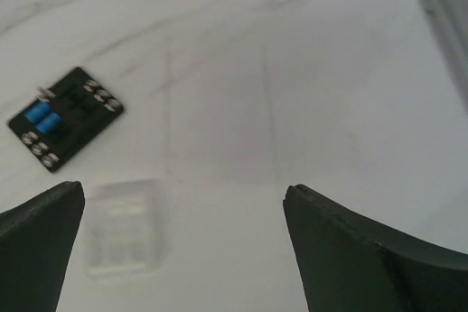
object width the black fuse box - 84 mm.
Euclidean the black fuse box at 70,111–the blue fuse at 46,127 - 25 mm.
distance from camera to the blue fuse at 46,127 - 304 mm.
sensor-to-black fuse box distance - 305 mm.
